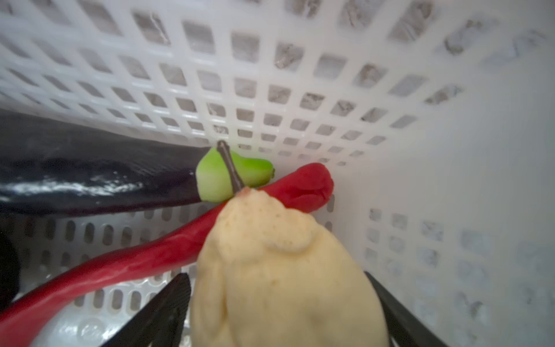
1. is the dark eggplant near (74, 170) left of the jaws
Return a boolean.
True
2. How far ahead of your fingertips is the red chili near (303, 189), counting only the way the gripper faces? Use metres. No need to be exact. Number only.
0.02
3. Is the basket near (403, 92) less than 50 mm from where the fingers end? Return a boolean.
False
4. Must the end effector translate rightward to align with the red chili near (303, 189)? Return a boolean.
True
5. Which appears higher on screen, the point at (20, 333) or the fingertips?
The fingertips
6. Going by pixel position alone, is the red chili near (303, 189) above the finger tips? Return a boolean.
True
